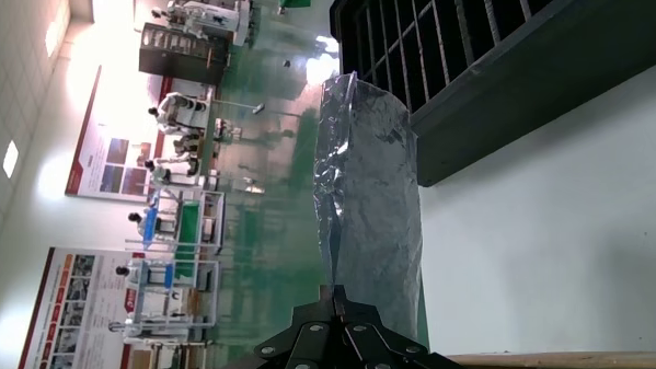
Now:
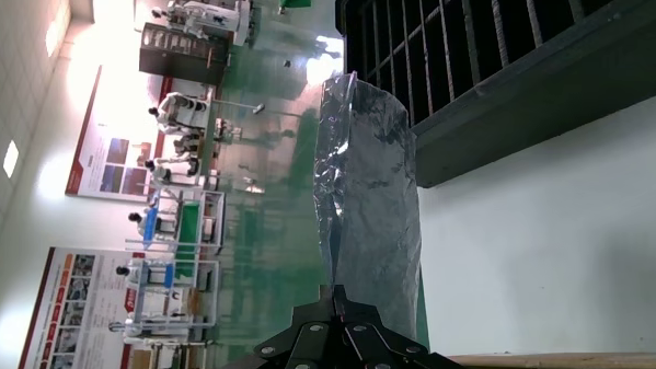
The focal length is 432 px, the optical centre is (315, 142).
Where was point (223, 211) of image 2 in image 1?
[223, 211]
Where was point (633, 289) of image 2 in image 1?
[632, 288]
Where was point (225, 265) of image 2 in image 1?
[224, 265]
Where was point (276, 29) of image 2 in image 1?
[276, 29]
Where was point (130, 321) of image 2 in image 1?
[130, 321]
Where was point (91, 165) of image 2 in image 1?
[91, 165]
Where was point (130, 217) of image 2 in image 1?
[130, 217]
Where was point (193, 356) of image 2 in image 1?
[193, 356]
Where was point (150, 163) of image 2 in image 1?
[150, 163]
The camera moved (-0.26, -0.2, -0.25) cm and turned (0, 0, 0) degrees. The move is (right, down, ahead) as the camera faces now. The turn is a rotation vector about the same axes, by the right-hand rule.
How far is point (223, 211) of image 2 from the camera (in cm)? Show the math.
Match in image 1: (223, 211)
Lens distortion: small
Without the rotation = (223, 211) rotated by (0, 0, 0) degrees = (223, 211)
Shift in x = 223 − 223 = 0 px, too small to triangulate
Estimated depth ≈ 671.6 cm
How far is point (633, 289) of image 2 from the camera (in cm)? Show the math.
Match in image 1: (632, 288)
Lens distortion: small
Without the rotation = (632, 288) rotated by (0, 0, 0) degrees = (632, 288)
Shift in x = 632 − 633 = -1 px, too small to triangulate
Estimated depth ≈ 38.7 cm
